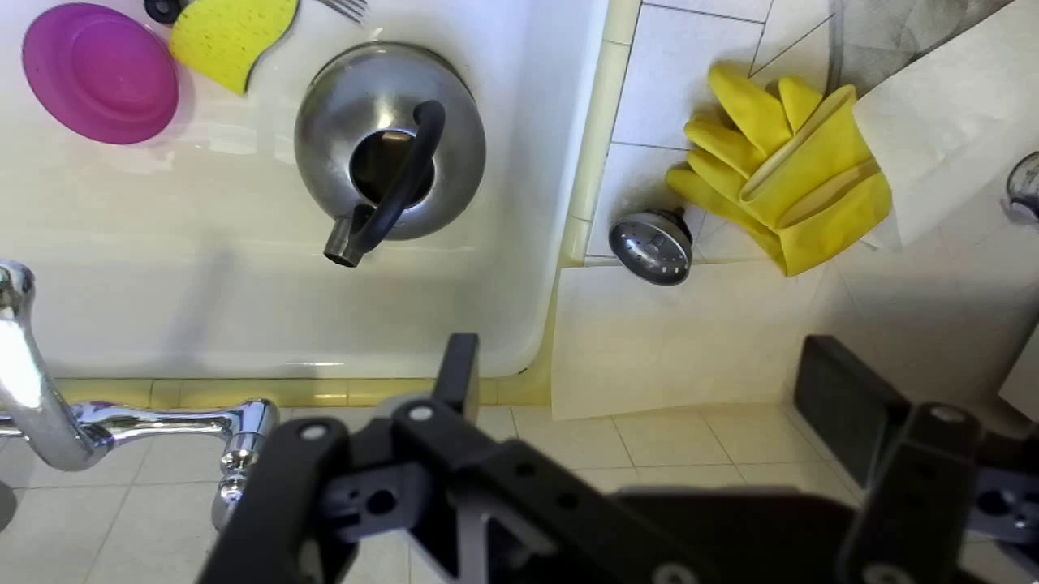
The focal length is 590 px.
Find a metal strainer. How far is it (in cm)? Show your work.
Location: (649, 251)
Edge pixels: (610, 247), (691, 247)
Size in pixels = 691 - 610 = 81 px
Actual size ≈ 7.4 cm
Distance from the camera = focal length × actual size / size in pixels = 590 × 7.4 / 81 = 53.9 cm
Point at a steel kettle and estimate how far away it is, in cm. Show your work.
Location: (349, 114)
Edge pixels: (358, 45), (418, 236)
Size in pixels = √((418 - 358)² + (236 - 45)²) = 200 px
Actual size ≈ 18.9 cm
Distance from the camera = focal length × actual size / size in pixels = 590 × 18.9 / 200 = 55.8 cm
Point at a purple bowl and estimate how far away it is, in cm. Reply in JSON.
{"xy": [114, 77], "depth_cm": 57.0}
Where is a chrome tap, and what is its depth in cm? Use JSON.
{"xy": [49, 431], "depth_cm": 35.0}
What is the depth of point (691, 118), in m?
0.511
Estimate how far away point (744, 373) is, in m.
0.676
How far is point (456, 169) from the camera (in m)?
0.579
